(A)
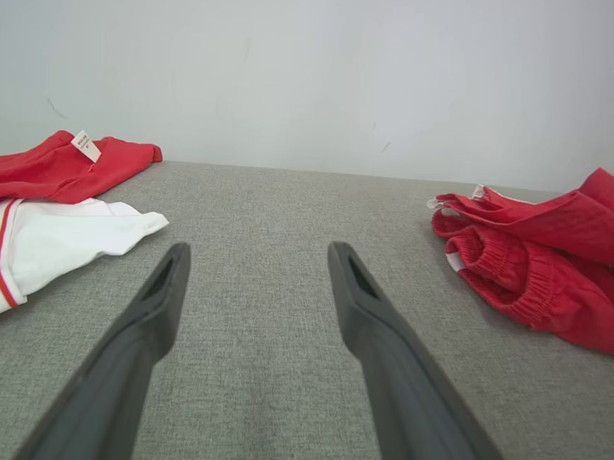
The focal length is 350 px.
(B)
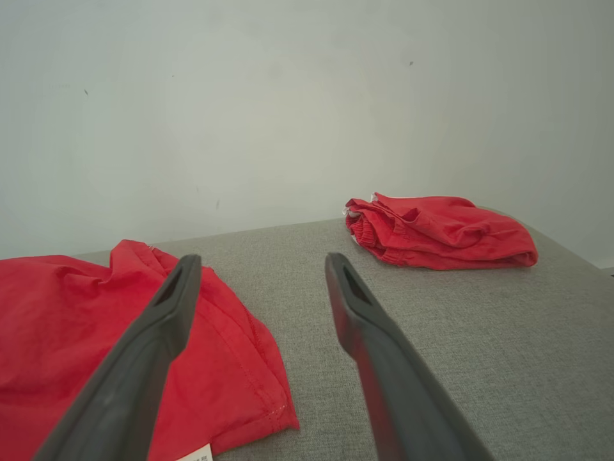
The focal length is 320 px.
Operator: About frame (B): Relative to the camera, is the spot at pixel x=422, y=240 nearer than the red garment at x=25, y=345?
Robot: no
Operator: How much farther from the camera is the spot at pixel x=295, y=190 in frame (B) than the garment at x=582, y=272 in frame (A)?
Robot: 0.347 meters
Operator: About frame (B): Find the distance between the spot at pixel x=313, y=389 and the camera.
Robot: 0.217 meters
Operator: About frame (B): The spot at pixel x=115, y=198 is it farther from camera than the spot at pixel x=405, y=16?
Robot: yes
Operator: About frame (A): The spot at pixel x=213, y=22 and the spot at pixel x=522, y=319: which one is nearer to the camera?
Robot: the spot at pixel x=522, y=319
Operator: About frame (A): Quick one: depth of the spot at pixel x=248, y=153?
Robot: 0.578 meters
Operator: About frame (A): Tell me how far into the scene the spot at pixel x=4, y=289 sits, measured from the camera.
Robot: 0.164 meters
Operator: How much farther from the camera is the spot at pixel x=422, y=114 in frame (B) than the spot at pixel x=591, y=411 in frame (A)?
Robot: 0.345 meters
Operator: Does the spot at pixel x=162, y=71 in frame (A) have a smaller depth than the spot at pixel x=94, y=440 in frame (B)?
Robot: no
